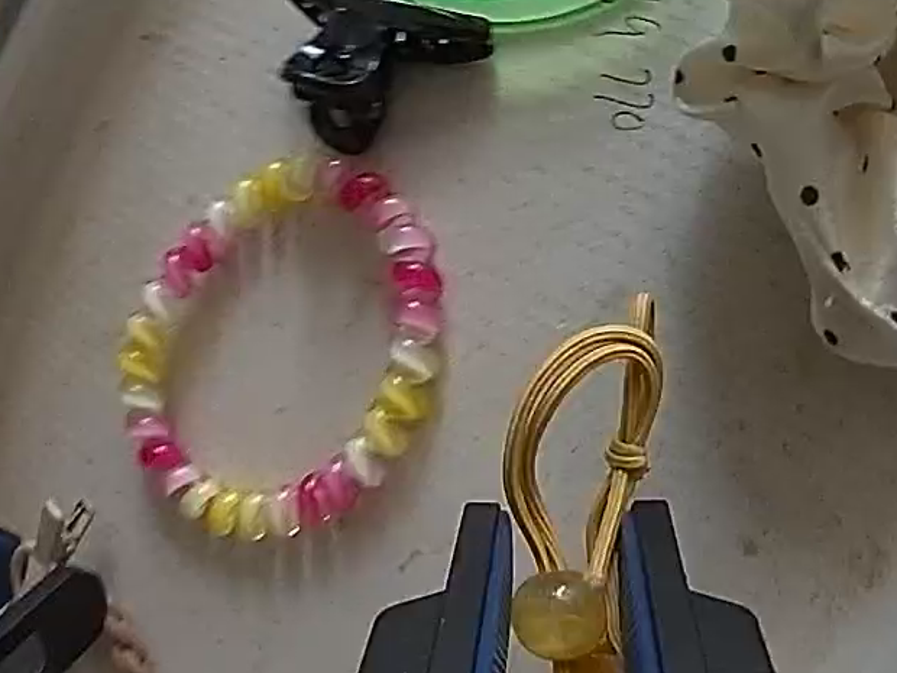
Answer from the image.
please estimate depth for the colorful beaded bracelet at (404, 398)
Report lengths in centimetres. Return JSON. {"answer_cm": 14.9}
